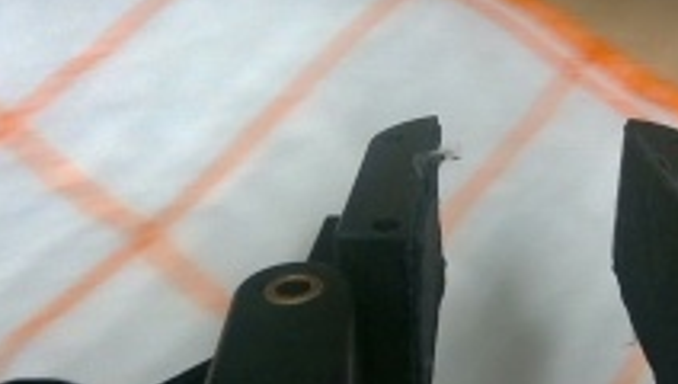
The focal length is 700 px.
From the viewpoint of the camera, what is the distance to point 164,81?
6.88 inches

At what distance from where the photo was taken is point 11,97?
176 mm

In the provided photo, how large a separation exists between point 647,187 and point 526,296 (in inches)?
2.35

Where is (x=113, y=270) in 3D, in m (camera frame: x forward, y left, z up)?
(0.153, 0.045, -0.016)

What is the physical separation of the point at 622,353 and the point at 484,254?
0.113 feet

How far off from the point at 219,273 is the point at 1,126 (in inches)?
2.53

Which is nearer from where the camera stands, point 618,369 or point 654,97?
point 618,369

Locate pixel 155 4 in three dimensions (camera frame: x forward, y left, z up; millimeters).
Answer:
(187, 46, 48)

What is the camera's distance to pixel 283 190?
6.22 inches

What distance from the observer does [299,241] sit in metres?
0.152

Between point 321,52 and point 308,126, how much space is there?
0.022 metres

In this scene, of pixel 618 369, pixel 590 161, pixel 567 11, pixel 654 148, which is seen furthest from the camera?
pixel 567 11

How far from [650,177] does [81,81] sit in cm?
13.8

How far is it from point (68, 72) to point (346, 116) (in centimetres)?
6.8

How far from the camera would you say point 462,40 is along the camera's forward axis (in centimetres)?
17.3

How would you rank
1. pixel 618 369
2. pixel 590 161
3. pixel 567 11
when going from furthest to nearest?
pixel 567 11 > pixel 590 161 > pixel 618 369

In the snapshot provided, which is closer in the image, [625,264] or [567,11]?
[625,264]

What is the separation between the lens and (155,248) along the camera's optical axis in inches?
6.09

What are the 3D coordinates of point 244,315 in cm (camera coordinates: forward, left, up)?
(7.0, 0.9, -1.2)

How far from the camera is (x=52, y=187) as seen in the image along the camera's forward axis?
16.4 cm

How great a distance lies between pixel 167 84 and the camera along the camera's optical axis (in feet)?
0.570

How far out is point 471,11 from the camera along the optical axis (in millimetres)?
177

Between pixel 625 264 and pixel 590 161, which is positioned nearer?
pixel 625 264
